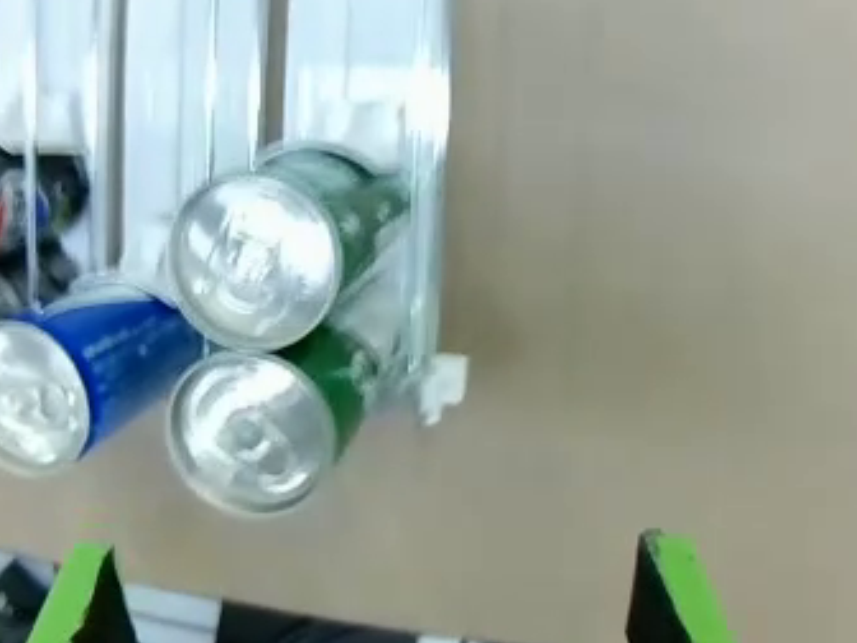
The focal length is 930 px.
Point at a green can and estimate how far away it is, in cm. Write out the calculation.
Location: (279, 241)
Opposite edges: (224, 177), (341, 294)
Size in pixels = sqrt((341 - 224)^2 + (294 - 177)^2) = 165 px
Real size: about 4.6 cm
Distance from the camera = focal length * real size / size in pixels = 930 * 4.6 / 165 = 25.9 cm
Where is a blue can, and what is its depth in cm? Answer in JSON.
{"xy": [57, 376], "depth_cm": 27.3}
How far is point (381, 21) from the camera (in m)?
0.370
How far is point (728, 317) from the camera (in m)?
0.371
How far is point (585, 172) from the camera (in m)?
0.372
